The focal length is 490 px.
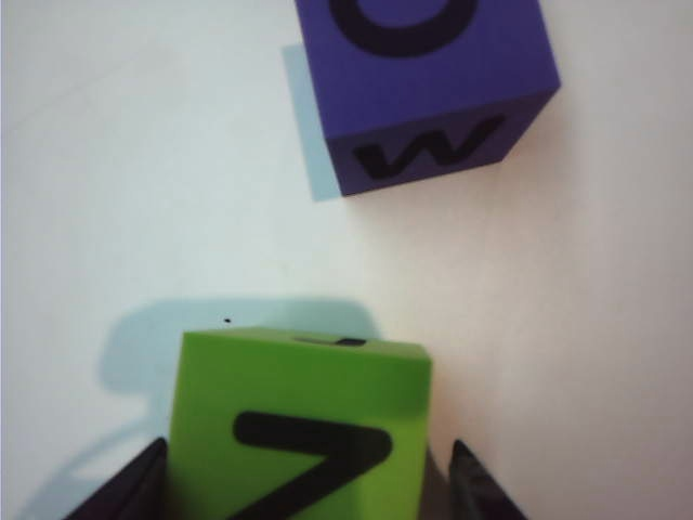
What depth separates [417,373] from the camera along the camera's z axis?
9.5cm

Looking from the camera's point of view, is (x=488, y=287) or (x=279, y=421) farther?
(x=488, y=287)

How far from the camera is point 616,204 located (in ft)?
0.488

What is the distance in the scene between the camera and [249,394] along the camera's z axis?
3.81 inches

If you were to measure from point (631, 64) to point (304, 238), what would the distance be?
0.115 meters

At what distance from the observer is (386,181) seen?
14.4cm

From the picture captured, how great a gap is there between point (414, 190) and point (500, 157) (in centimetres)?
2.7

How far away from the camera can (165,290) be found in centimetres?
15.2

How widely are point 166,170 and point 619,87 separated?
0.144m

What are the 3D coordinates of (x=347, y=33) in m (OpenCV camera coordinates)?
(-0.002, -0.049, 0.105)

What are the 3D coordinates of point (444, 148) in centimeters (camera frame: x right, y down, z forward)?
(2.3, -2.9, 12.6)

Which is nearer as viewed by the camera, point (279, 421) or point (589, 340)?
point (279, 421)

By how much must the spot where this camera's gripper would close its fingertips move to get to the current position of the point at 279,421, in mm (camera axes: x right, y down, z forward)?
(-5, -7, 1)

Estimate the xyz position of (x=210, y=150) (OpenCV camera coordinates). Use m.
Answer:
(-0.046, -0.035, 0.156)

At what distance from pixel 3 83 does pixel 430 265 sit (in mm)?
152

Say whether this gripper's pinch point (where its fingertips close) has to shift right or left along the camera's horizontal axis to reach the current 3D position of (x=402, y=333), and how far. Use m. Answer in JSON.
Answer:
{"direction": "right", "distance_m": 0.023}

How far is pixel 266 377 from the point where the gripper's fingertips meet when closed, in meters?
0.017

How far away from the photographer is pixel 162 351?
0.492 ft

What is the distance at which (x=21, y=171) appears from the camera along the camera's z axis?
158 millimetres

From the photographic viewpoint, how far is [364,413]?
3.73 inches

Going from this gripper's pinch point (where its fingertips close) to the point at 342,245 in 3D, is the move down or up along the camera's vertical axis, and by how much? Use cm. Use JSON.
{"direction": "up", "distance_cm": 4.3}

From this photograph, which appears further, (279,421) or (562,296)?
(562,296)

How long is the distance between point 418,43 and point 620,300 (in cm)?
9.6

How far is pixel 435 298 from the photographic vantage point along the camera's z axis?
14.8cm

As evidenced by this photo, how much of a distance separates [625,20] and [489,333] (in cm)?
10.7
